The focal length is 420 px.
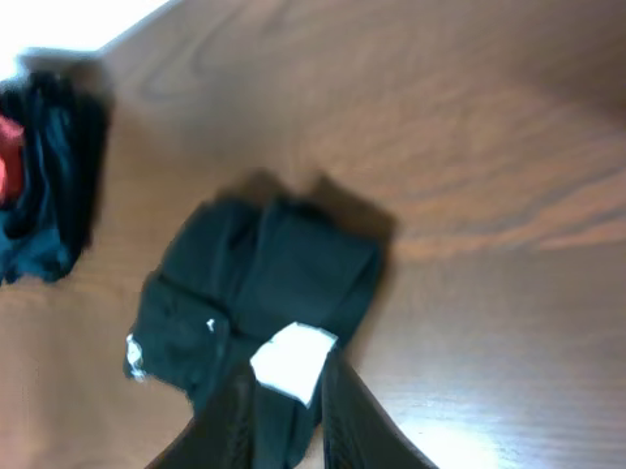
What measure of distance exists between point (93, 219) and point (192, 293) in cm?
29.8

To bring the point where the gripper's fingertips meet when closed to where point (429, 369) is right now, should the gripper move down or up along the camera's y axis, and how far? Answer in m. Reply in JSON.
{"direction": "down", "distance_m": 0.057}

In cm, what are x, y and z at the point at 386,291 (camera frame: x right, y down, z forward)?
(5.3, 4.1, 31.4)

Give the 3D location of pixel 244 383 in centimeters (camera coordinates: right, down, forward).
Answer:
(-1.3, 2.9, 8.1)

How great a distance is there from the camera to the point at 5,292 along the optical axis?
25.68 inches

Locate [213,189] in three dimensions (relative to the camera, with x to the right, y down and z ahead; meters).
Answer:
(-0.101, -0.046, 0.424)

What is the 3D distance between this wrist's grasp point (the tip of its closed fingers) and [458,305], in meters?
0.22

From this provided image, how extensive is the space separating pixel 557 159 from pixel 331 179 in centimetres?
15.8

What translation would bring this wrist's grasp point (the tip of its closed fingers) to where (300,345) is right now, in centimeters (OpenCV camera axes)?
(-0.3, 4.3, 20.1)

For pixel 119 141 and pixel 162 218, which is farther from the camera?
pixel 119 141

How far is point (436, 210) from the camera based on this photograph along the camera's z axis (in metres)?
0.30

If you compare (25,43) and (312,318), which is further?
(25,43)

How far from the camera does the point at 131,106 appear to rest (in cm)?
52.2

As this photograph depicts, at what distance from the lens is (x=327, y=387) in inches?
3.13

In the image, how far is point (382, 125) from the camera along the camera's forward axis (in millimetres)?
332

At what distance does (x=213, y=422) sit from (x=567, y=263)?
0.830 feet

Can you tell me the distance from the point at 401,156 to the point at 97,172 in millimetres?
417

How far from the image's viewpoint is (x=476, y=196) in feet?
0.95

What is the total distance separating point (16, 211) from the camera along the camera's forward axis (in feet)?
1.49

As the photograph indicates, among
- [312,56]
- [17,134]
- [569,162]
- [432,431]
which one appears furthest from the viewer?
[17,134]

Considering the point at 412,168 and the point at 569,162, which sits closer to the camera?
the point at 569,162

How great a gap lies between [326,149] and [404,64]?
0.09 meters

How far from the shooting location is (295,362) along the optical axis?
29.7 cm

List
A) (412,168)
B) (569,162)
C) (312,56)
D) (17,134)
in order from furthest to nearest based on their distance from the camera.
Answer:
(17,134) > (312,56) > (412,168) > (569,162)

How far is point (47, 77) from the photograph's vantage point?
20.35 inches

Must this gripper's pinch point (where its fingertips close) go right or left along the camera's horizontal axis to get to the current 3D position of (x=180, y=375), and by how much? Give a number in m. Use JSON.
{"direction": "left", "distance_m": 0.102}

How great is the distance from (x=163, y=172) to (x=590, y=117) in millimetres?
395
